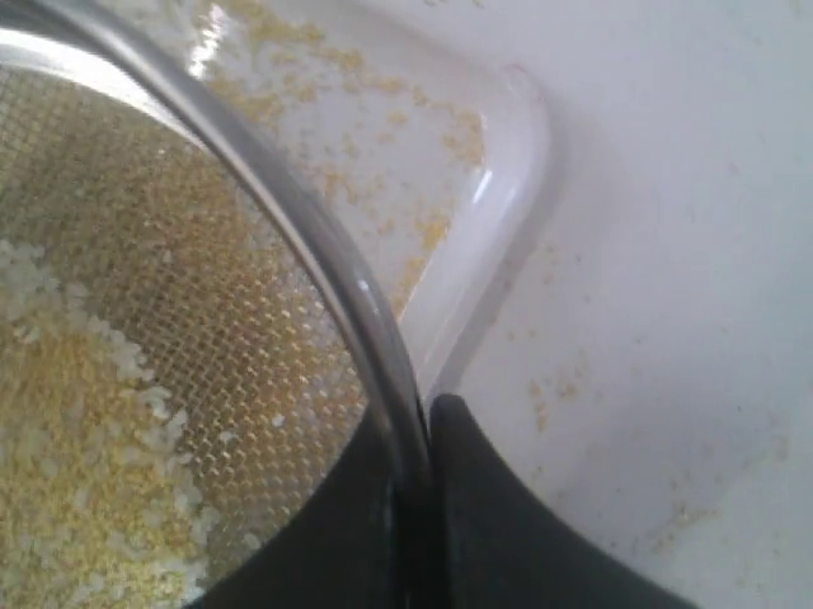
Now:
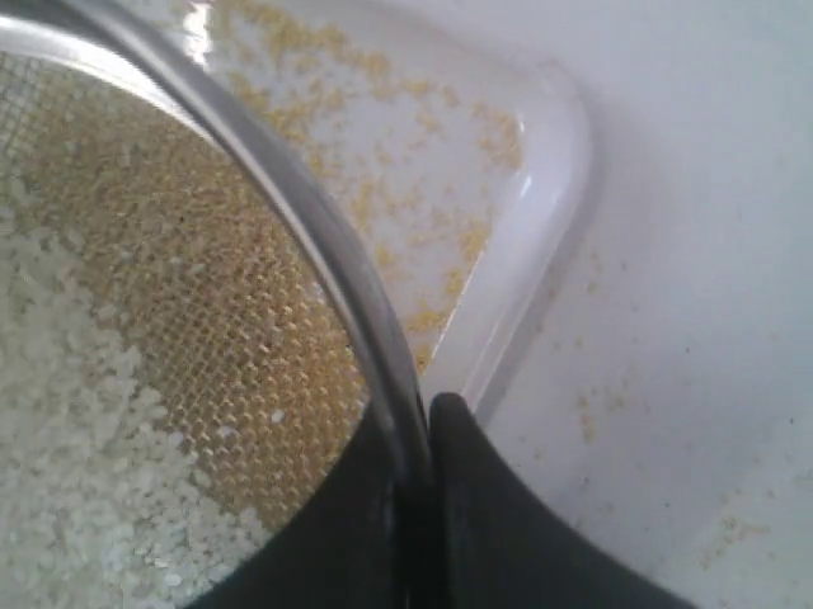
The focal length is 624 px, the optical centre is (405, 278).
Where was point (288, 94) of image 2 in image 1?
[262, 84]
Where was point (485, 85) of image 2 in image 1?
[450, 84]
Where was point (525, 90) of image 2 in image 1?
[487, 90]
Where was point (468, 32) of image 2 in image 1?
[435, 33]
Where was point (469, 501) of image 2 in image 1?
on the gripper
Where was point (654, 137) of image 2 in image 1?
[606, 139]
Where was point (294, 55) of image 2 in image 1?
[271, 47]
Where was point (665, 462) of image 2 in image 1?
[613, 452]
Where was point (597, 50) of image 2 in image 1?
[555, 55]
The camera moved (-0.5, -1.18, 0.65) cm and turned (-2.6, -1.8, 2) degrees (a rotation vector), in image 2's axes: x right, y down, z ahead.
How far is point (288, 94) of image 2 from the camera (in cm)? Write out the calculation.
Same point in image 1: (262, 84)
Lens distortion: small
Corrected for the turn = (262, 84) rotated by (2.6, 1.8, -2) degrees = (273, 59)
Shift in y = 59 − 94 = -35 px
Pixels from centre = 59 − 278 = -219 px
Depth = (focal length × move down − pixels from centre × move ahead) ÷ shift = (624 × (-1.18) − (-219) × 0.65) ÷ (-35) = (-736.32 − (-142.35)) ÷ (-35) = -593.97 ÷ (-35) = 17.0 cm
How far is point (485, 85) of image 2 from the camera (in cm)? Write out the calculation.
Same point in image 1: (450, 84)
Lens distortion: small
Corrected for the turn = (450, 84) rotated by (2.6, 1.8, -2) degrees = (463, 50)
Shift in y = 50 − 85 = -35 px
Pixels from centre = 50 − 278 = -228 px
Depth = (focal length × move down − pixels from centre × move ahead) ÷ shift = (624 × (-1.18) − (-228) × 0.65) ÷ (-35) = (-736.32 − (-148.2)) ÷ (-35) = -588.12 ÷ (-35) = 16.8 cm
